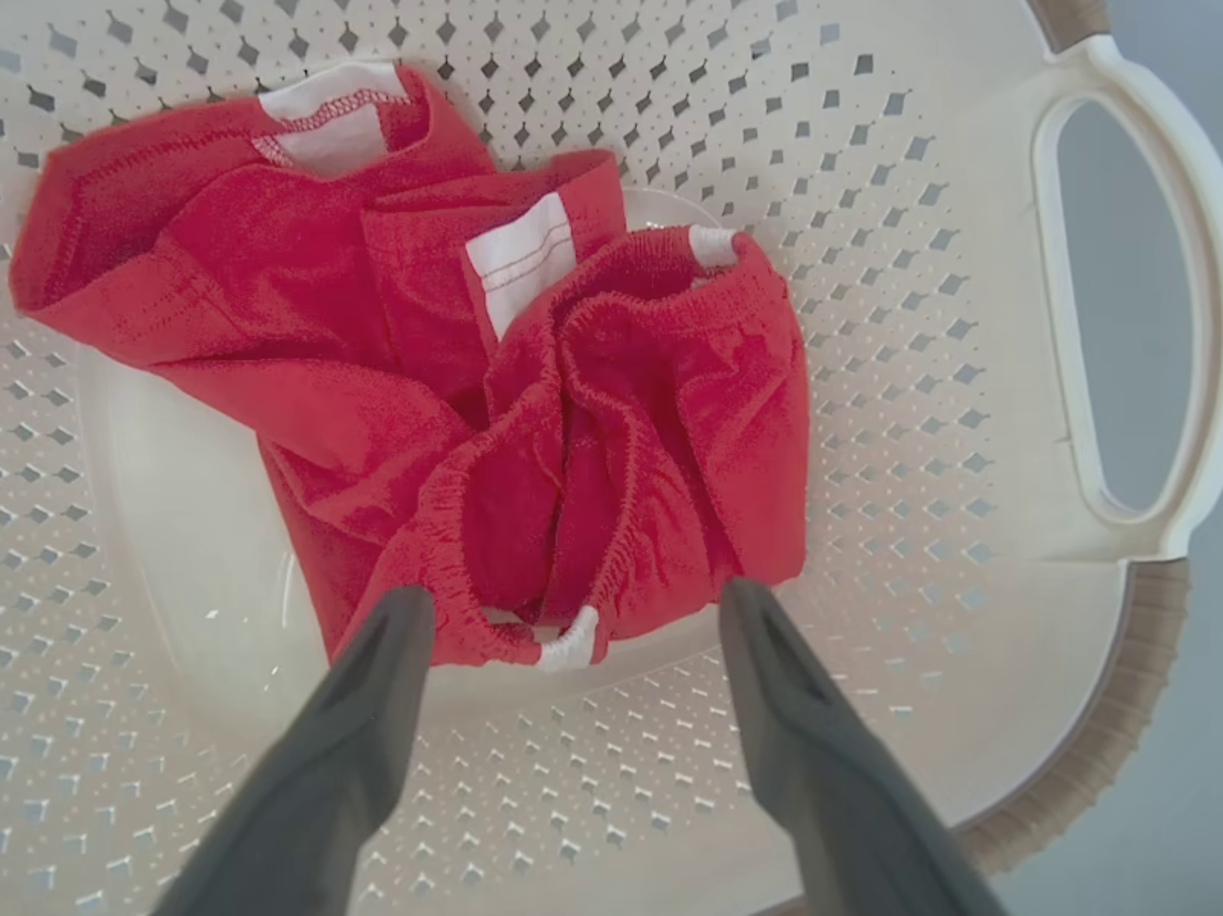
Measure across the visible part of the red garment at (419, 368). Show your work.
Physical size ~ 17.7 cm
Endpoints: (341, 67), (495, 658)
Size in pixels = sqrt((495 - 341)**2 + (658 - 67)**2) = 611 px
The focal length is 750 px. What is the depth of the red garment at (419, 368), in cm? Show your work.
Distance from the camera = focal length * physical size / size in pixels = 750 * 17.7 / 611 = 21.7 cm
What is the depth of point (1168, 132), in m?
0.146
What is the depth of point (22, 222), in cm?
20.9
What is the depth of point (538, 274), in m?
0.237
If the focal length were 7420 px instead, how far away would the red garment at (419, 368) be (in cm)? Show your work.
Distance from the camera = focal length * physical size / size in pixels = 7420 * 17.7 / 611 = 214.9 cm
